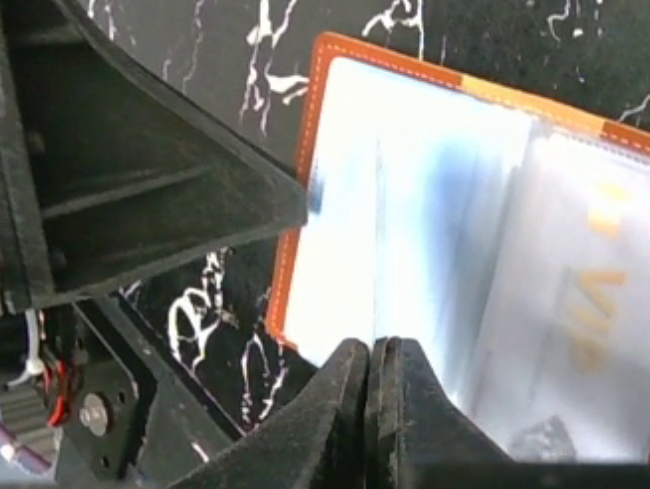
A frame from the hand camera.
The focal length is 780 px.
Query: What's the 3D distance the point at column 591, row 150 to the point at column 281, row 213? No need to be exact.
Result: 4in
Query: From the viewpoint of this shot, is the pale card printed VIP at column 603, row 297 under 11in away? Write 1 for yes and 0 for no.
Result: 1
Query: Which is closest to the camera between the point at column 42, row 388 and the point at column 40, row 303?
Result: the point at column 40, row 303
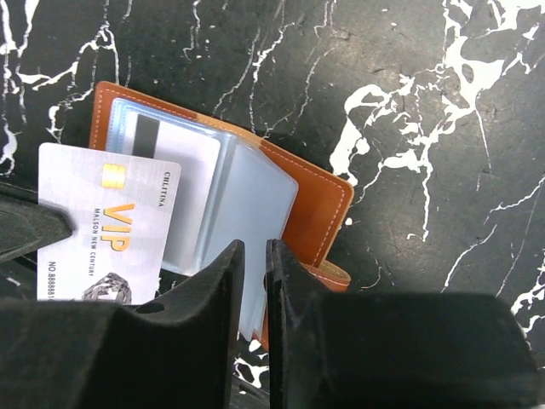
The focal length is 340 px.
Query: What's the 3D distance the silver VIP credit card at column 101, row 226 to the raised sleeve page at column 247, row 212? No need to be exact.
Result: 3in
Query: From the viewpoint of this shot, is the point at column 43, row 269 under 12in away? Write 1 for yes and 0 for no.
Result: 1
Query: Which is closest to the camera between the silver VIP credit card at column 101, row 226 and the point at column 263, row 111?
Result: the silver VIP credit card at column 101, row 226
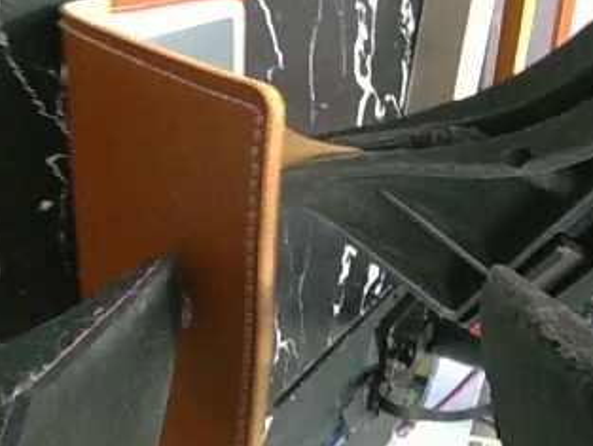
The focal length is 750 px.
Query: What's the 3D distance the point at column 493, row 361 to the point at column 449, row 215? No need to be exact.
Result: 4in
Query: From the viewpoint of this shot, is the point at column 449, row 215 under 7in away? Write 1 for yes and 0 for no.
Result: 0
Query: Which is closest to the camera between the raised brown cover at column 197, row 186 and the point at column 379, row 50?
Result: the raised brown cover at column 197, row 186
